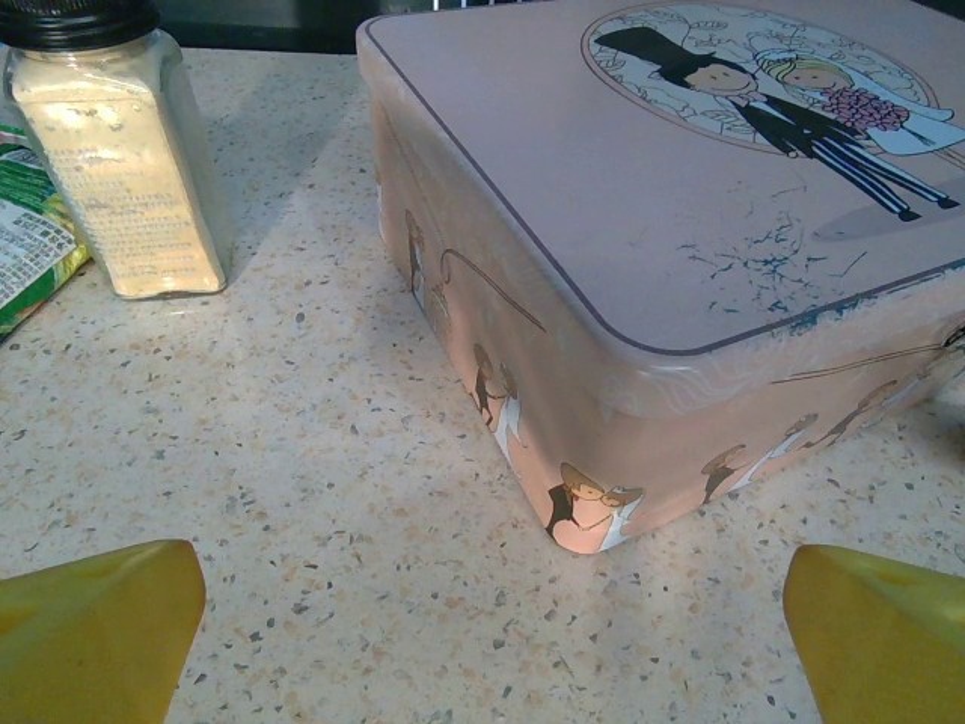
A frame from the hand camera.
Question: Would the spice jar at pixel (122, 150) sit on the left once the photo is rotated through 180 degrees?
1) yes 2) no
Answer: 2

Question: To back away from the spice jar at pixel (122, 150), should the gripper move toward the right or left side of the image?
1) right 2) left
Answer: 1

